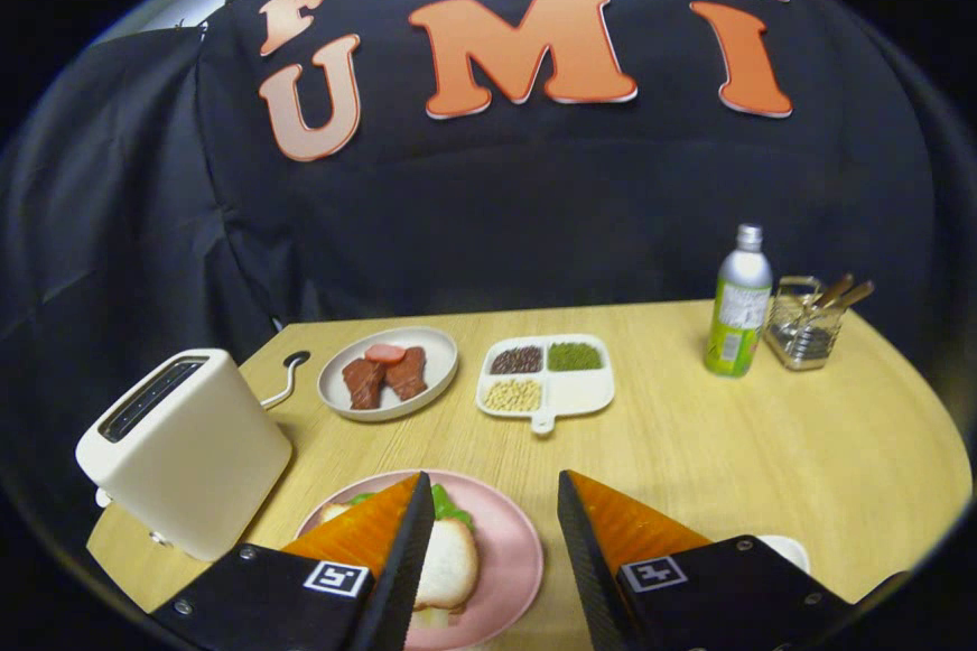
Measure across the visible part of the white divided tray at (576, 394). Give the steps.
Actual size ≈ 16.3 cm
Edges: (476, 389), (613, 380)
Apparent size = √((613 - 476)² + (389 - 380)²) = 137 px
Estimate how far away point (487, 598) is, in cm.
19.0
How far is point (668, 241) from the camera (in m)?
0.586
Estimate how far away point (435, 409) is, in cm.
43.2
